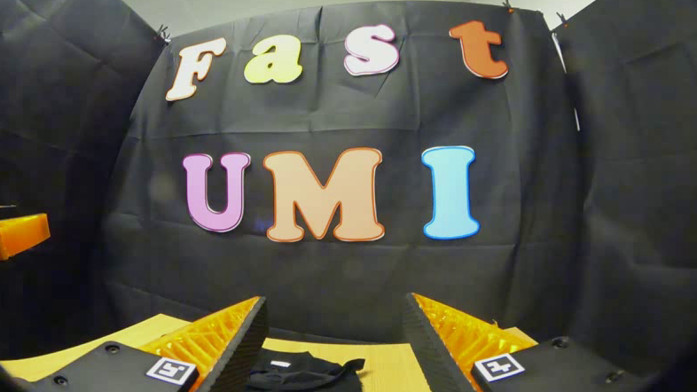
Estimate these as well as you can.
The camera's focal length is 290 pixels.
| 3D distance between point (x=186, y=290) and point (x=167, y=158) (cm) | 56.6 |
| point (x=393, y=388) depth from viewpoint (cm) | 50.0 |
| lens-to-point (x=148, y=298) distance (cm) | 90.0 |
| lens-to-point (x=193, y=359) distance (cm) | 7.3 |
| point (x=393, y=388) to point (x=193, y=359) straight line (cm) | 61.3 |
